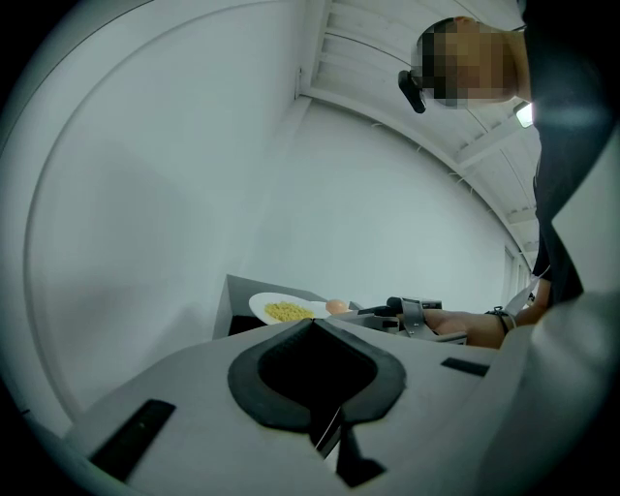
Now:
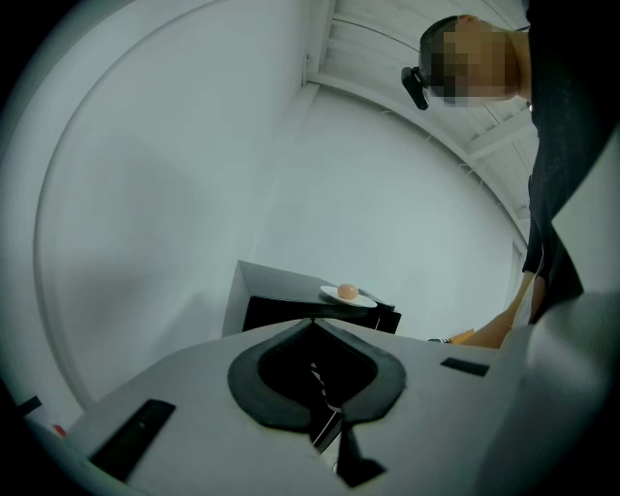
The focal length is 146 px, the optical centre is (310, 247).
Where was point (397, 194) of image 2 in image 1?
[387, 205]
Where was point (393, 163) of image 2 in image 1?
[383, 174]
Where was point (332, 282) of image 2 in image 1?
[323, 296]
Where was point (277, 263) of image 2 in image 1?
[268, 275]
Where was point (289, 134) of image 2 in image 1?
[281, 146]
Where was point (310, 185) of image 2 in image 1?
[301, 197]
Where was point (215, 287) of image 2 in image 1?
[205, 299]
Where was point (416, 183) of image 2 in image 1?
[405, 194]
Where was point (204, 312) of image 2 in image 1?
[194, 324]
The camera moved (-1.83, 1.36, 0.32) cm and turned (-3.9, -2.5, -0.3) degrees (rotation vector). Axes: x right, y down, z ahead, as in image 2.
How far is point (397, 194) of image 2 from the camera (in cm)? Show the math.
Same point in image 1: (387, 205)
Lens distortion: too large to triangulate
Estimated depth ≈ 106.8 cm
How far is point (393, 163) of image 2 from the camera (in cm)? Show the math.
Same point in image 1: (383, 174)
Lens distortion: too large to triangulate
Estimated depth ≈ 107.1 cm
